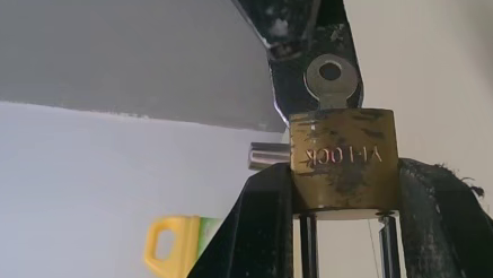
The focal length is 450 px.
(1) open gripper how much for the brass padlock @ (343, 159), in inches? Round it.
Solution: It's about 1 in across.
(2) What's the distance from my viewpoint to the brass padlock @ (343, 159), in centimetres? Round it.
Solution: Approximately 10 cm.
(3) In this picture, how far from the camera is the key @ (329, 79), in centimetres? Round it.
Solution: Estimated at 11 cm.
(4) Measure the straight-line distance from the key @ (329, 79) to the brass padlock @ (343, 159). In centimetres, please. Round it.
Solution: Somewhere around 3 cm.
